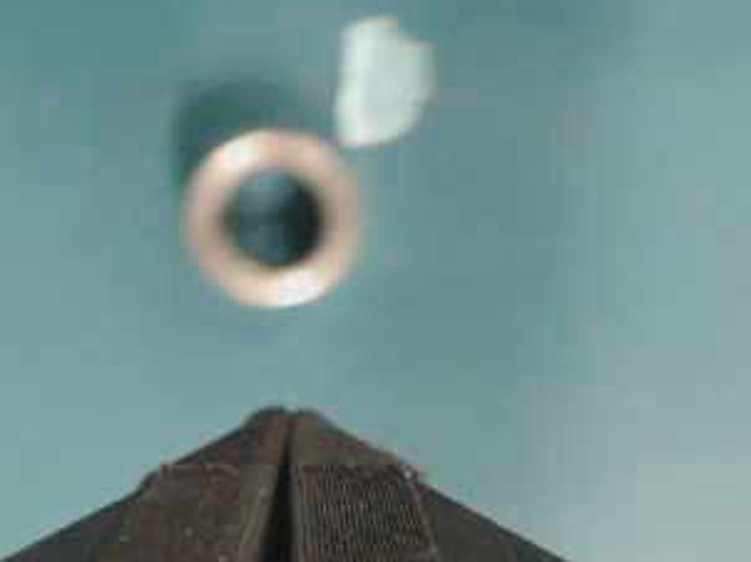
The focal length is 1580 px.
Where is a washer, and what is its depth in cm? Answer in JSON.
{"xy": [277, 220], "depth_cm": 22.5}
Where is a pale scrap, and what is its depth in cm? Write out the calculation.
Pixel: (381, 80)
Endpoints: (384, 16), (384, 142)
Apparent span = 142 − 16 = 126 px
Real span ≈ 1.7 cm
Depth = focal length × real span / apparent span = 1580 × 1.7 / 126 = 21.3 cm
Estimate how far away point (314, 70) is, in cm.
21.9
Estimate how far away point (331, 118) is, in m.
0.220
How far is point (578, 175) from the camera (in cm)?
22.4
